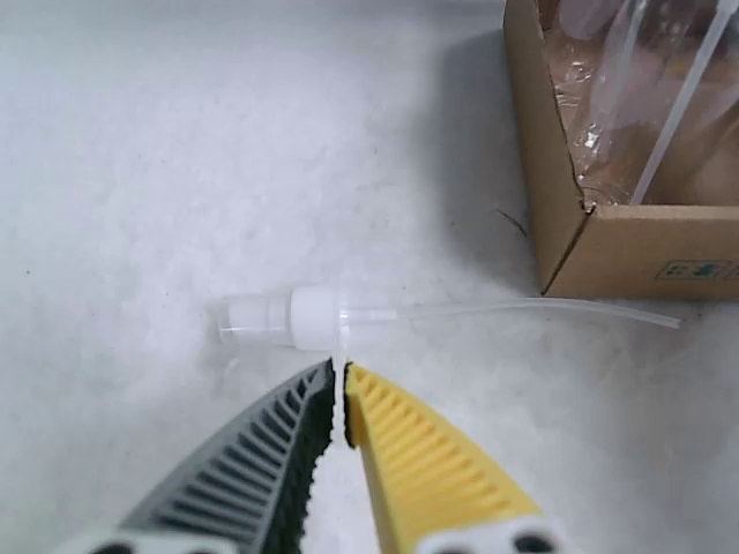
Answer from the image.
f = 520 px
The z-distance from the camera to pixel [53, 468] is 17.1 centimetres.
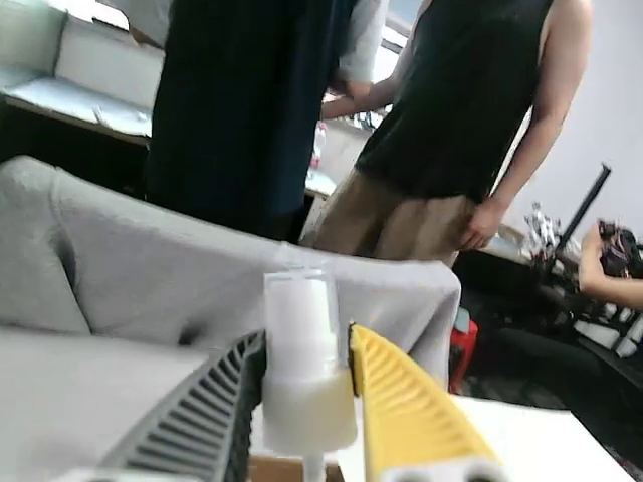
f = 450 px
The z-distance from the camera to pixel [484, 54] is 90.3 centimetres.
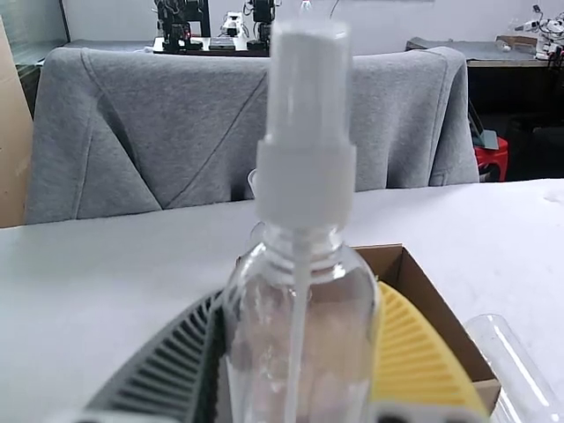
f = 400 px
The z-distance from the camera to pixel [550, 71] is 174.9 centimetres.
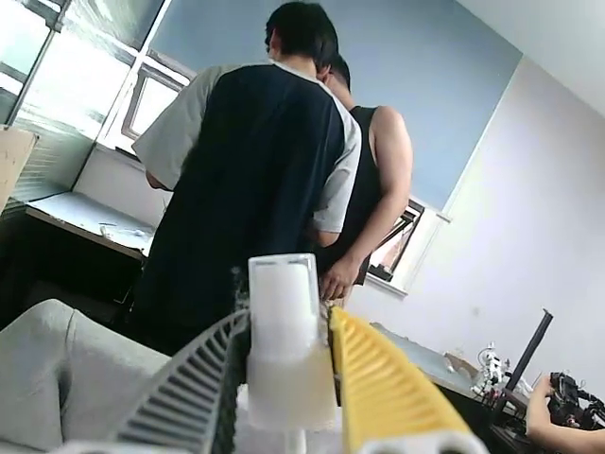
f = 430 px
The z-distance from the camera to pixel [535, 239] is 259.8 centimetres.
